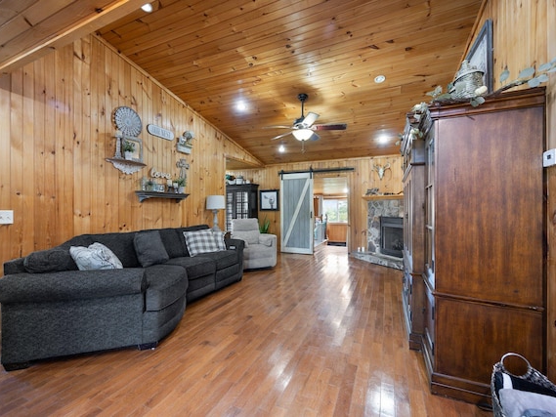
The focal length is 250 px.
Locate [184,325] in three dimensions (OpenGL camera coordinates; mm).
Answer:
(-969, -1200, -2557)

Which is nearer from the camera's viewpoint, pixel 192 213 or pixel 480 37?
pixel 480 37

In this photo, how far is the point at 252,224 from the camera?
17.6ft

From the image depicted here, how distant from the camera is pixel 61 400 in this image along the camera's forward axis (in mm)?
1511

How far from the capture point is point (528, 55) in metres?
1.68

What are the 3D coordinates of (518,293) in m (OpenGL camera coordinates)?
(1.37, -0.49, -1.52)

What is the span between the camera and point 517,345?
5.01 ft

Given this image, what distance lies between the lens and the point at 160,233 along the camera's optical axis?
11.8ft

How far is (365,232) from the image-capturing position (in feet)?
21.0

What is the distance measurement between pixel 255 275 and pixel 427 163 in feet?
10.8

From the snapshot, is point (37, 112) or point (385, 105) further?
point (385, 105)

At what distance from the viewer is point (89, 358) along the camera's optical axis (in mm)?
1957

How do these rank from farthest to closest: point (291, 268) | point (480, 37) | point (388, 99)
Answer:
point (291, 268) → point (388, 99) → point (480, 37)

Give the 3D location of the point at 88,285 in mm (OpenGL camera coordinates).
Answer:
(-1447, -587, -1868)

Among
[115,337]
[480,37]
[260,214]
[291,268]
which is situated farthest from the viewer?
[260,214]

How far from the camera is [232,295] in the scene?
137 inches

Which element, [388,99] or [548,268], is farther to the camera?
[388,99]

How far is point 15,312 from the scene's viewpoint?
1754mm

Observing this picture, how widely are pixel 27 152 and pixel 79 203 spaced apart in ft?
2.29

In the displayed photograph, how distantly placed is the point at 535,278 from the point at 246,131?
16.3 feet

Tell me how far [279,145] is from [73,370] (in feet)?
17.3

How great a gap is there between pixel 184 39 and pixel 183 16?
360mm

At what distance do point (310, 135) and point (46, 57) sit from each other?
324cm
